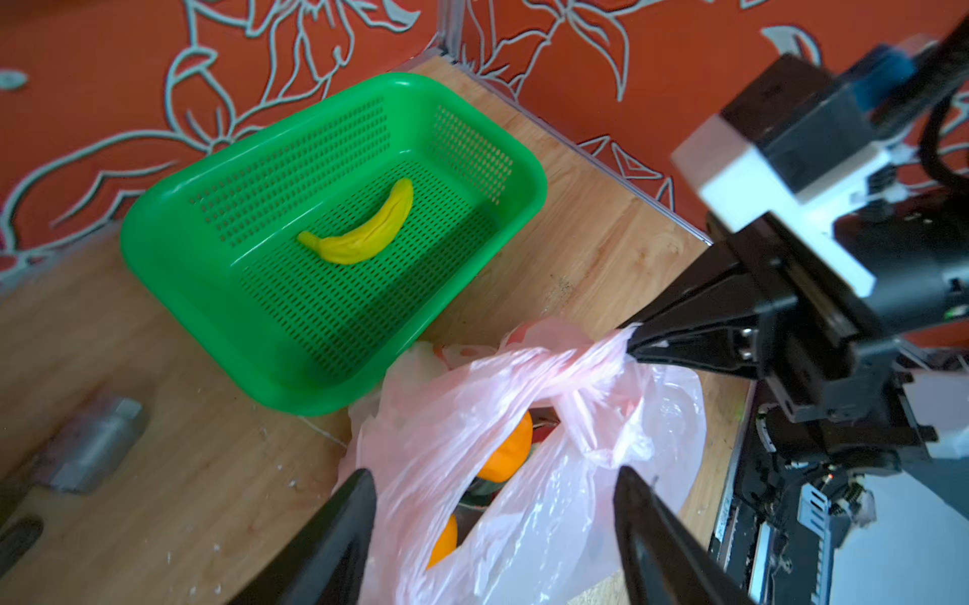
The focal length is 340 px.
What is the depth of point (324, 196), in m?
0.44
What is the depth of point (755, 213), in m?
0.13
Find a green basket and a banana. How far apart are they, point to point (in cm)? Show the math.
Green basket: at (304, 326), depth ≈ 36.9 cm
Banana: at (355, 246), depth ≈ 39.9 cm
Gap across the image ≈ 9.5 cm
Depth gap = 39.9 − 36.9 = 3.0 cm
Straight-line distance = √(gap across the image² + depth gap²) = √(9.5² + 3.0²) = 10.0 cm
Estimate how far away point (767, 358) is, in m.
0.19
